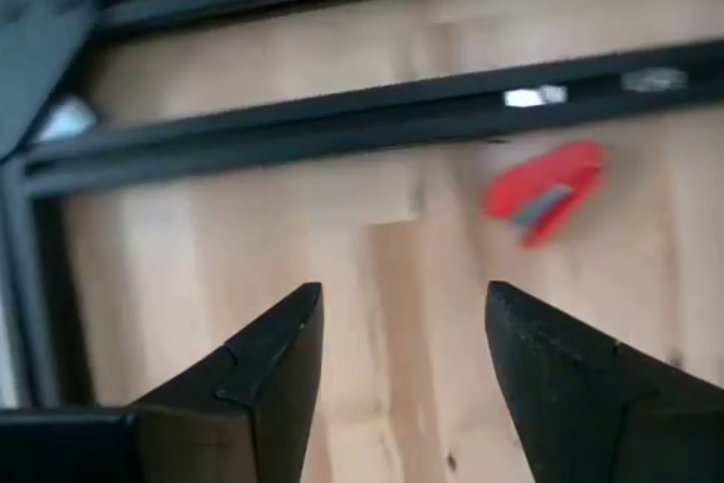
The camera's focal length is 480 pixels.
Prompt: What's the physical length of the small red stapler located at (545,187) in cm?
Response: 3.6

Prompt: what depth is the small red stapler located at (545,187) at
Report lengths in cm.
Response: 15.8

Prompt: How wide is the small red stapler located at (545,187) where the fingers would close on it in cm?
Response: 2.3

